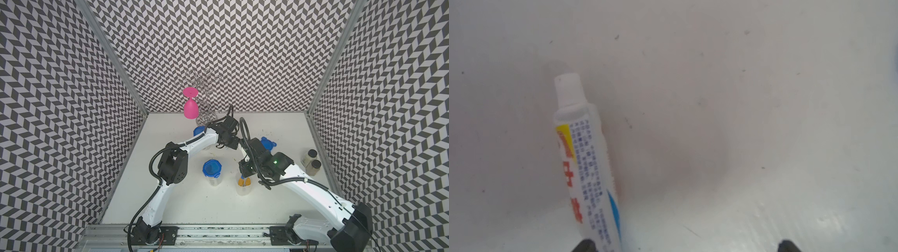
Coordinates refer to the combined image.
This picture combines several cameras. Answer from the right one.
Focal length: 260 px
### Please estimate how far the toothpaste tube near [586, 174] lies ahead of the gripper tips along its pointing axis.
1 inch

### In this picture, the toothpaste tube near [586, 174] is left of the gripper or right?
left

